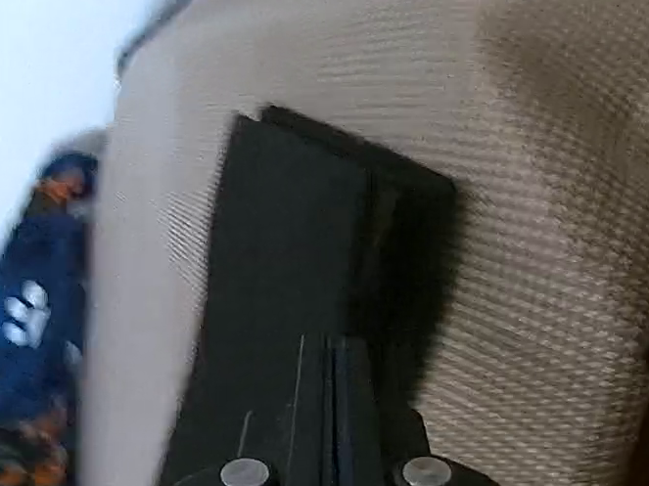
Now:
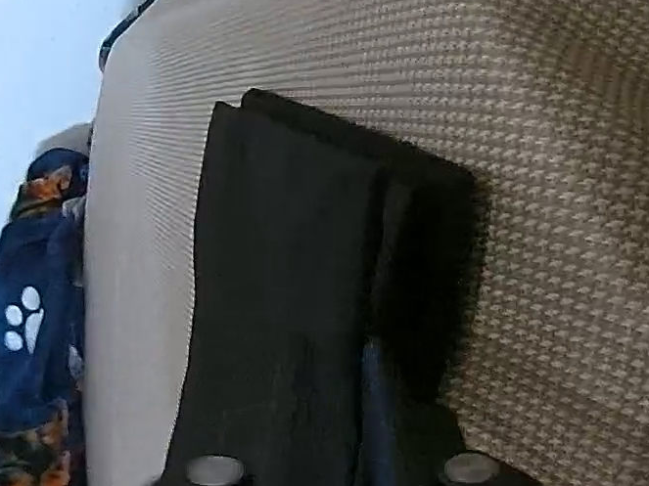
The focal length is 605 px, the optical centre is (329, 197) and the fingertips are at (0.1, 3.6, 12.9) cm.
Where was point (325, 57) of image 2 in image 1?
[331, 75]
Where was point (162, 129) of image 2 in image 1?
[178, 138]
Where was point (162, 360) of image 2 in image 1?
[166, 355]
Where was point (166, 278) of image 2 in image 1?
[174, 282]
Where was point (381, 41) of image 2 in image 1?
[381, 63]
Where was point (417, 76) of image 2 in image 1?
[410, 96]
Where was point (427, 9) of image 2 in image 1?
[423, 36]
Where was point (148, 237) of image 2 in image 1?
[157, 241]
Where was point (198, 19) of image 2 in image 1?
[216, 34]
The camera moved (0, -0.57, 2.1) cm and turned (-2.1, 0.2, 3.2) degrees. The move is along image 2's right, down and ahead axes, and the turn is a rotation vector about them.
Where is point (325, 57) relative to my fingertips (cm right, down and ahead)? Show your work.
In image 1: (331, 75)
Lens distortion: small
Corrected for the turn = (331, 75) rotated by (2.1, -0.2, -3.2) degrees = (321, 52)
Disparity in y = 52 - 57 = -5 px, too small to triangulate
Depth ~ 18.2 cm
Right of the camera = (x - centre x) * depth / focal length = (325 - 329) * 18.2 / 605 = -0.1 cm
Down from the camera = (y - centre y) * depth / focal length = (57 - 197) * 18.2 / 605 = -4.2 cm
From the fingertips = (right, down, depth) - fingertips = (-0.1, -4.2, 18.2) - (0.1, 3.6, 12.9) = (-0.2, -7.8, 5.3) cm
Is that point where the fingertips would close? no
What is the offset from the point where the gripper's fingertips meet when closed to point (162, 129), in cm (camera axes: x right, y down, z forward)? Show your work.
In image 1: (178, 138)
Lens distortion: small
Corrected for the turn = (178, 138) rotated by (2.1, -0.2, -3.2) degrees = (171, 124)
Disparity in x = 171 - 162 = 9 px, too small to triangulate
Depth ~ 34.3 cm
Right of the camera ~ -9.8 cm
Down from the camera ~ -4.0 cm
From the fingertips = (right, down, depth) - fingertips = (-9.8, -4.0, 34.3) - (0.1, 3.6, 12.9) = (-9.9, -7.6, 21.4) cm
Is that point where the fingertips would close? no
